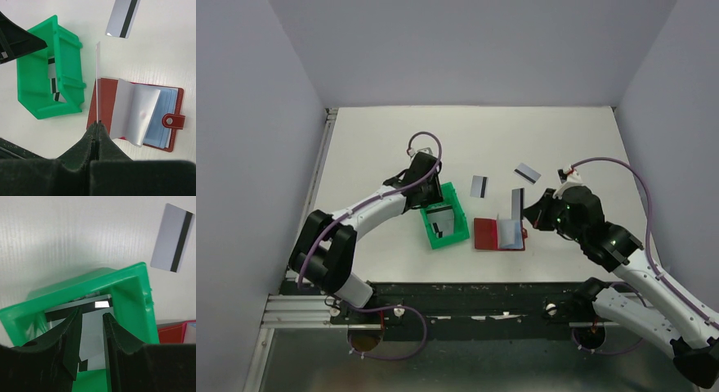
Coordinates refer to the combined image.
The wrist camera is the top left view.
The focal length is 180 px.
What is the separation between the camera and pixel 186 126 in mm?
279

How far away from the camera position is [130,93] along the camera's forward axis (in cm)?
31.5

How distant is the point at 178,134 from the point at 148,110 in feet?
0.197

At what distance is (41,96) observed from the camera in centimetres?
41.8

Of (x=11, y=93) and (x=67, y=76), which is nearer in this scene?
(x=67, y=76)

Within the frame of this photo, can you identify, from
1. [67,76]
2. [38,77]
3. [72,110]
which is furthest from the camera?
[38,77]

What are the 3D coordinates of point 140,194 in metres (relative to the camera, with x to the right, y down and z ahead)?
(0.007, 0.016, 0.029)

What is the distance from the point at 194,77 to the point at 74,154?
258 mm

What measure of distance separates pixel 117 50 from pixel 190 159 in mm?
229

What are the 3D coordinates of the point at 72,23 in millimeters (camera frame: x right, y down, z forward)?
(-59, -171, 428)

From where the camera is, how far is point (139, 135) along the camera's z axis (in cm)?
28.1

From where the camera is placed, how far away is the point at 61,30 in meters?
0.349

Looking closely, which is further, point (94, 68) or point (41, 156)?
point (41, 156)

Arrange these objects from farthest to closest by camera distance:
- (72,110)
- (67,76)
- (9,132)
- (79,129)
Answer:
1. (9,132)
2. (79,129)
3. (72,110)
4. (67,76)

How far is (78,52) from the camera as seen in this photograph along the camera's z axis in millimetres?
400

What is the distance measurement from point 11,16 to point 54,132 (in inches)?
14.92

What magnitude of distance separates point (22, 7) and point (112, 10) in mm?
304

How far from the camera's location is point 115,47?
36.1cm

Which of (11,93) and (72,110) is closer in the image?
(72,110)

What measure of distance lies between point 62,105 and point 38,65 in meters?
0.132

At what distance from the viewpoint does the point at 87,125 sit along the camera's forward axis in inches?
13.87

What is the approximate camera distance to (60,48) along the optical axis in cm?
34.0

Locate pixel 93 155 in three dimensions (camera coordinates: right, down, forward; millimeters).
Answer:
(-2, 27, 86)
